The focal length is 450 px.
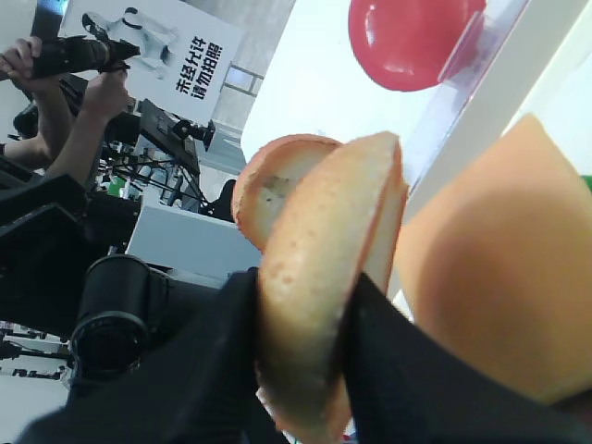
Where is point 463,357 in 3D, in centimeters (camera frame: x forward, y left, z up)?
(16.0, -5.8, -5.3)

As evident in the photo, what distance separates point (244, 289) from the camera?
10.5 centimetres

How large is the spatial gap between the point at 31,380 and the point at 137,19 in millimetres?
2389

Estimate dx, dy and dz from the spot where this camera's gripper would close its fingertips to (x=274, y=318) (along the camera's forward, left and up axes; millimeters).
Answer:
(-21, 5, 0)

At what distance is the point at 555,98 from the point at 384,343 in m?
0.194

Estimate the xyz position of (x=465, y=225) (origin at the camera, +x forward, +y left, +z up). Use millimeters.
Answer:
(174, -64, -7)

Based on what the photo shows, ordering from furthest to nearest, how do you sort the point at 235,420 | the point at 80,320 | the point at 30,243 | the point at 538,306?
the point at 80,320
the point at 30,243
the point at 538,306
the point at 235,420

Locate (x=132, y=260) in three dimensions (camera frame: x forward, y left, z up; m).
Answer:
(0.448, 0.164, -0.052)

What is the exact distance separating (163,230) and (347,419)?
0.844m

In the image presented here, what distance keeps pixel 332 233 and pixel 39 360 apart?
3638 millimetres

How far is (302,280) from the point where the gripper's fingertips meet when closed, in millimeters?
26

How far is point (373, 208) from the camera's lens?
106 mm

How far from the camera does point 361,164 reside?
0.113 meters

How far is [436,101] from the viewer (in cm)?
30.2

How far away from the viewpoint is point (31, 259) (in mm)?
344

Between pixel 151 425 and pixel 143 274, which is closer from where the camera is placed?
pixel 151 425

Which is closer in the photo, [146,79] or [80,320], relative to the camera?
[80,320]

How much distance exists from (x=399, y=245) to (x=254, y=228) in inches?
4.87

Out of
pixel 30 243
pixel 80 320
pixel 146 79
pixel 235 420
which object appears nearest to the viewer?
pixel 235 420

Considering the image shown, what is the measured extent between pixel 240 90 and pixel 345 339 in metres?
3.120

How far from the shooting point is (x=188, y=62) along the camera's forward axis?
2.756 meters

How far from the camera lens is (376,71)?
0.864 feet

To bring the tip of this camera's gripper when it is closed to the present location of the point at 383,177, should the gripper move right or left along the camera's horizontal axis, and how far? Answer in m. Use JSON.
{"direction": "right", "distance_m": 0.021}

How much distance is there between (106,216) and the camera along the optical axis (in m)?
0.920

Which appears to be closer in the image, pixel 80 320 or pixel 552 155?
pixel 552 155

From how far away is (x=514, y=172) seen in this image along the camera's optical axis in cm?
16.2

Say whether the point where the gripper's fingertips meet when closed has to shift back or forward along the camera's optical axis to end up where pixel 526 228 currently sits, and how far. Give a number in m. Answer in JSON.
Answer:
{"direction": "forward", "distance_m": 0.028}
